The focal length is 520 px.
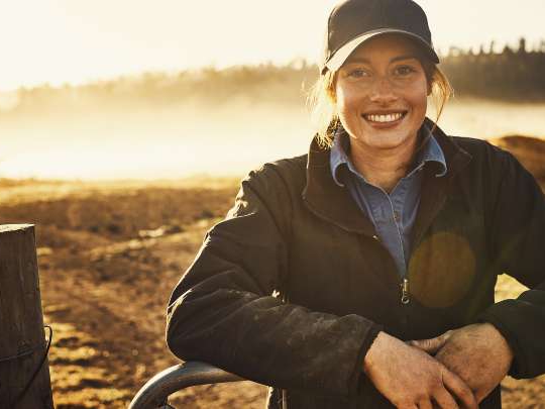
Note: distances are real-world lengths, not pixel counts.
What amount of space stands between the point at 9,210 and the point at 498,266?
14266mm

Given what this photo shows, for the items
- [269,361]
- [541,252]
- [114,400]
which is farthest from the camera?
[114,400]

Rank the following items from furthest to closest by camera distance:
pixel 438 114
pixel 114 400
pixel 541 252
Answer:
pixel 114 400 → pixel 438 114 → pixel 541 252

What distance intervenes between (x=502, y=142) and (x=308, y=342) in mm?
8784

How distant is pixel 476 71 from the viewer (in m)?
29.0

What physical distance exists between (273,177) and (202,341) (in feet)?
2.00

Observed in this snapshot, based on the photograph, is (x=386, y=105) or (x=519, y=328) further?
(x=386, y=105)

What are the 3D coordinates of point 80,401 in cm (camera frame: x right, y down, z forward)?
(-143, 147, 400)

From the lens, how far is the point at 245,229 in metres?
1.58

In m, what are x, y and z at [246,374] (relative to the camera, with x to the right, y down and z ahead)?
(-0.06, 0.42, 1.30)

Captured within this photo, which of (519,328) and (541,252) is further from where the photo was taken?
(541,252)

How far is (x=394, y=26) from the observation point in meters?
1.71

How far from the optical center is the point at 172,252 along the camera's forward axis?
8.86 m

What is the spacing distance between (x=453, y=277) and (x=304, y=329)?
0.62m

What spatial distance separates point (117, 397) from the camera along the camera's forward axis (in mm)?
4068

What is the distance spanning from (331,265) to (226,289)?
1.23ft

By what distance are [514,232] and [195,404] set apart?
9.88 feet

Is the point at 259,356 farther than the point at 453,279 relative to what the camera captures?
No

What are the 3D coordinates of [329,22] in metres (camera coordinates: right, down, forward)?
(0.21, -0.66, 1.86)

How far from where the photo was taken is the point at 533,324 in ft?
4.41

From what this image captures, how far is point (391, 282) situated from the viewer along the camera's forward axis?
5.20 feet

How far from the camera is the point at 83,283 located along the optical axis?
7.37m

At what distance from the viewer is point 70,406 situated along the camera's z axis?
392 cm
